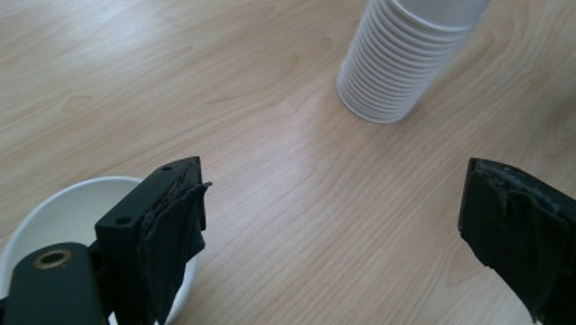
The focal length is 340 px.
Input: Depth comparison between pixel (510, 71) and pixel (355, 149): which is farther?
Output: pixel (510, 71)
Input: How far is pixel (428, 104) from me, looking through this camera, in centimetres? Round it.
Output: 31
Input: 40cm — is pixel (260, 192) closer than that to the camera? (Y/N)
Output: Y
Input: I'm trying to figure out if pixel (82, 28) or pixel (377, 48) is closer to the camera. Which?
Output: pixel (377, 48)
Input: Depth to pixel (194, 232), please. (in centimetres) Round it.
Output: 9
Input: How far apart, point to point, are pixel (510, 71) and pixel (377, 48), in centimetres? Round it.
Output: 21
